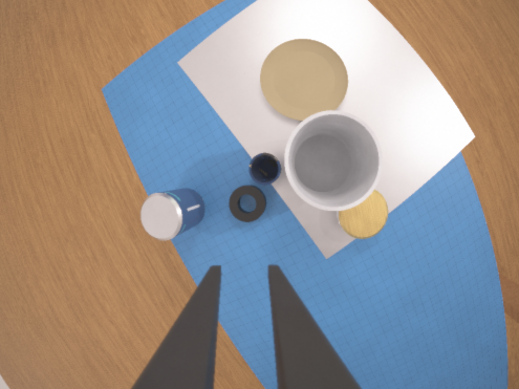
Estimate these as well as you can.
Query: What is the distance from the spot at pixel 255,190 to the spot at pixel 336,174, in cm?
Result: 13.9
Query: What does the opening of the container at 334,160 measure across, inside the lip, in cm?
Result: 10.4
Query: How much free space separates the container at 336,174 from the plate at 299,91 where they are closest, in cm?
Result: 2.0
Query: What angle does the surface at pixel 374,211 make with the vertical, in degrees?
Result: 90
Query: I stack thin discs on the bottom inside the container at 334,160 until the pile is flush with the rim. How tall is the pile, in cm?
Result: 15.9
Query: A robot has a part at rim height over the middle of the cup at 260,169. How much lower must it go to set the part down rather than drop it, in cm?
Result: 6.2
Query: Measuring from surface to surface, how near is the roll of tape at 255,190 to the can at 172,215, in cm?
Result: 4.9
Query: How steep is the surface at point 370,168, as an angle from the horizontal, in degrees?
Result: 89
